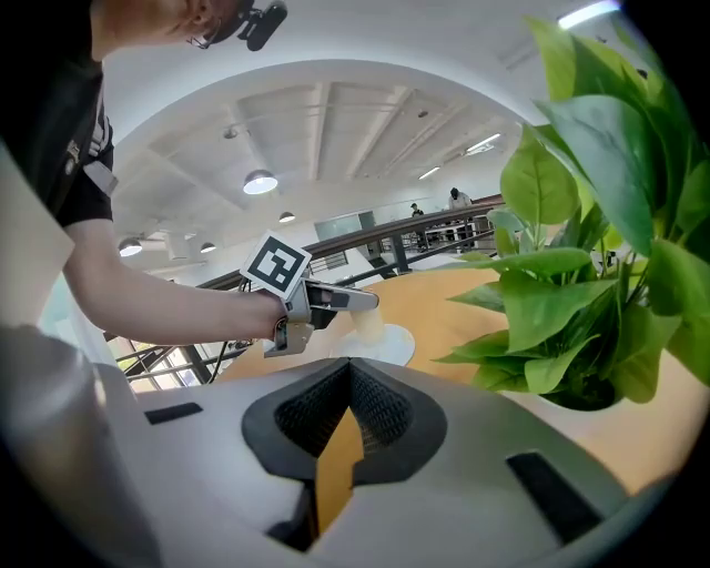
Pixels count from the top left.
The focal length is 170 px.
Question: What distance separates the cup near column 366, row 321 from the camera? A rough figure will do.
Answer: About 26 cm.

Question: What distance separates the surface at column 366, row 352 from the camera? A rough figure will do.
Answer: About 28 cm.

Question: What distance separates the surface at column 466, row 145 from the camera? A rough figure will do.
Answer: About 434 cm.

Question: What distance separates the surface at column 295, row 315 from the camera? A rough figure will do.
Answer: About 20 cm.

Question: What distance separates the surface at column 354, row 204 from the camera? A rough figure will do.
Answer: About 615 cm.

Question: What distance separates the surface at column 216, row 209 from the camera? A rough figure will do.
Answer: About 454 cm.

